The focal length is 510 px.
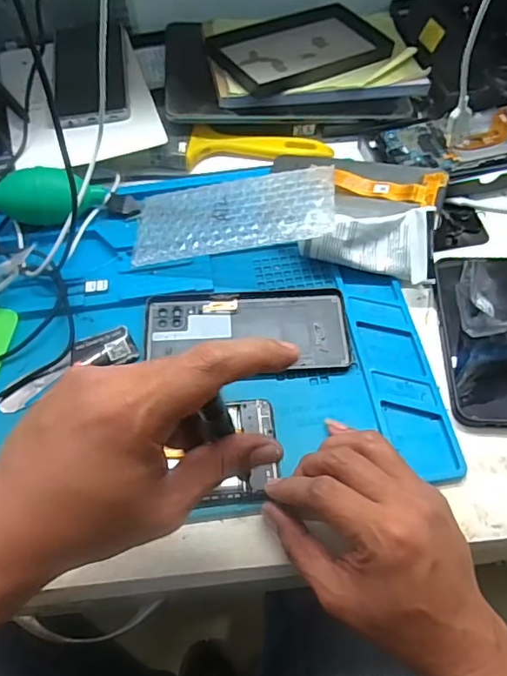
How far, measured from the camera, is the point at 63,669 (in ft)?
1.716

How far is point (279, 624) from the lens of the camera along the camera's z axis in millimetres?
530

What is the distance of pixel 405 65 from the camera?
0.556 m

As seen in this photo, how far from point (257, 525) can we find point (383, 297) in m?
0.214

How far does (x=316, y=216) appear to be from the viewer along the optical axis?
422mm

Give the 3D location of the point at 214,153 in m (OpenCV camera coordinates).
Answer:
(-0.040, -0.185, 0.529)

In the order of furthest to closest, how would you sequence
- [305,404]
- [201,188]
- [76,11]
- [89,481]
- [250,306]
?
[76,11] > [201,188] > [250,306] > [305,404] > [89,481]

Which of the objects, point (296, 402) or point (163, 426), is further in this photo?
point (296, 402)

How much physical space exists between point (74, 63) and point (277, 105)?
255 millimetres

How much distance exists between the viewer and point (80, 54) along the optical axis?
59.8cm

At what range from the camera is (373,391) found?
0.387m

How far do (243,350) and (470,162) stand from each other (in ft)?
1.245

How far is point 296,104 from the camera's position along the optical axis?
1.718 ft

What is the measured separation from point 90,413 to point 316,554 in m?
0.172

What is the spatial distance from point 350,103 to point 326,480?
0.395m

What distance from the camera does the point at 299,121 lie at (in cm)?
53.2

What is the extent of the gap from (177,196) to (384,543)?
0.346 metres

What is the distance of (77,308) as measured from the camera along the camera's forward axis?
1.401 feet

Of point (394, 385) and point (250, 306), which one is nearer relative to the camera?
point (394, 385)

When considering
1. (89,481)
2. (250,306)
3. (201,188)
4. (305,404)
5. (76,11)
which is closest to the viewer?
(89,481)

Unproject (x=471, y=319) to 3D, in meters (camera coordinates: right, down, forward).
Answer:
(0.270, -0.021, 0.654)

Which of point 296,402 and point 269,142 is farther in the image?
point 269,142

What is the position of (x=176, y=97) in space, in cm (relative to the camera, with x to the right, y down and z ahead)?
(-7.7, -23.8, 52.4)
